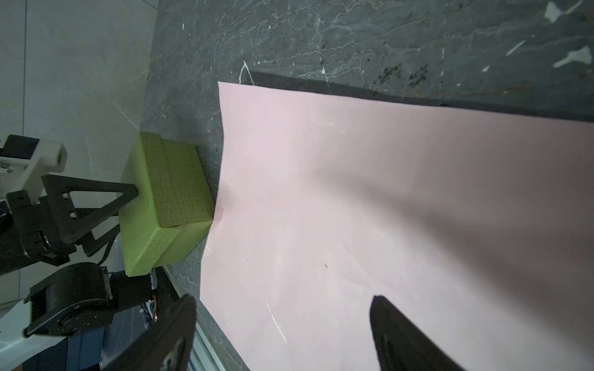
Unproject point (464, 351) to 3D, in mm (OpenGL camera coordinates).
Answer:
(104, -90, -120)

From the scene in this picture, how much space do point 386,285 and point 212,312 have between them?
0.24m

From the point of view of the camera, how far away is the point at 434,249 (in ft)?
0.42

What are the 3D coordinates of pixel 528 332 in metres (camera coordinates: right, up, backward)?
(0.123, -0.069, -0.105)

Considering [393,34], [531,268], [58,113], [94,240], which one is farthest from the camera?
[58,113]

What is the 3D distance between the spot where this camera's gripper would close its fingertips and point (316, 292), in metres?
0.10

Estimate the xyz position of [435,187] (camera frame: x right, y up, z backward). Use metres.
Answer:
(0.094, -0.001, -0.130)

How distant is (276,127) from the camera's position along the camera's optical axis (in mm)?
215

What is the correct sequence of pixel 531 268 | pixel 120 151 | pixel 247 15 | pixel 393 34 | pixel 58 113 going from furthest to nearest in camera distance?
pixel 120 151, pixel 58 113, pixel 247 15, pixel 393 34, pixel 531 268

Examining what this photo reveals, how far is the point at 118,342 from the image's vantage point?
553mm

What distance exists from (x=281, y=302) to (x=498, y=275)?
0.540 ft

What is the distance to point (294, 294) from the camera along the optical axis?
0.20 meters

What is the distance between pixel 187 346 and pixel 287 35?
241 millimetres

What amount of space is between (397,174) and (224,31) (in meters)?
0.28

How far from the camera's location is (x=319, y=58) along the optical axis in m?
0.18

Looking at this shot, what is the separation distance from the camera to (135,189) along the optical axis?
0.26 m

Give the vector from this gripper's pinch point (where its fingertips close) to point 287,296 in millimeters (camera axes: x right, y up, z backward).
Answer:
(4, -50, -107)

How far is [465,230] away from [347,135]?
3.73 inches

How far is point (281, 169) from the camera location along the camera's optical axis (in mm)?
210

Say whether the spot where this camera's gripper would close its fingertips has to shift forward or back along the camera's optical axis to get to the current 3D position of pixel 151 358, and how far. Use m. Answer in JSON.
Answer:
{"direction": "back", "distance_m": 0.030}

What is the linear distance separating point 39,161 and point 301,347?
13.99 inches

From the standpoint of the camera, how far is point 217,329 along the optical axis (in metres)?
0.28

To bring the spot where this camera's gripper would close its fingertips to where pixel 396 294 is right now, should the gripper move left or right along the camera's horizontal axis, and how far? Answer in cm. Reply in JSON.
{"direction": "right", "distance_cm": 7.8}

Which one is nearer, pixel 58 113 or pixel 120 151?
pixel 58 113

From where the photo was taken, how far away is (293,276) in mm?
198

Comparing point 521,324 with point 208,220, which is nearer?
point 521,324

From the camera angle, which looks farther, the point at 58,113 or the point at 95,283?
the point at 58,113
